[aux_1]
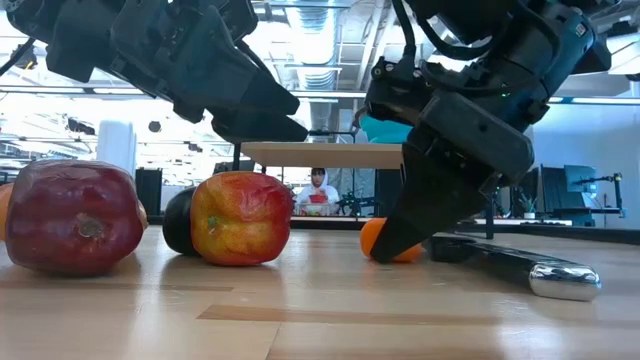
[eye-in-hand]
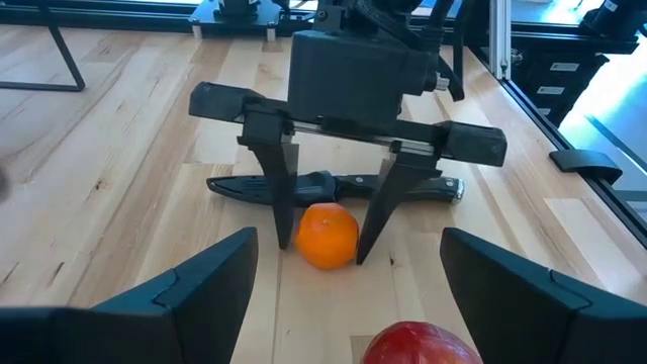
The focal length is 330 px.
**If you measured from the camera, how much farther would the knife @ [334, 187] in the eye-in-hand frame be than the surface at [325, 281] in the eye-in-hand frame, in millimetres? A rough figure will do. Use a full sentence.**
The depth of the knife @ [334, 187] in the eye-in-hand frame exceeds that of the surface at [325, 281] in the eye-in-hand frame by 39 millimeters.

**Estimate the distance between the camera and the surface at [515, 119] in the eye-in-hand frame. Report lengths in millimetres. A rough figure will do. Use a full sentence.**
The z-distance from the camera to the surface at [515, 119] in the eye-in-hand frame is 366 millimeters.

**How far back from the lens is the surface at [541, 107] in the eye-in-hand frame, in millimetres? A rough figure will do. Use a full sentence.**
In camera coordinates, the surface at [541, 107] in the eye-in-hand frame has a depth of 579 millimeters.

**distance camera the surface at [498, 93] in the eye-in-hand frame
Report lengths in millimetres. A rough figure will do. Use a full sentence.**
The range from the camera to the surface at [498, 93] in the eye-in-hand frame is 408 millimeters.

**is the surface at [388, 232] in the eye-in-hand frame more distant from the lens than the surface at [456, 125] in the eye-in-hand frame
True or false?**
true

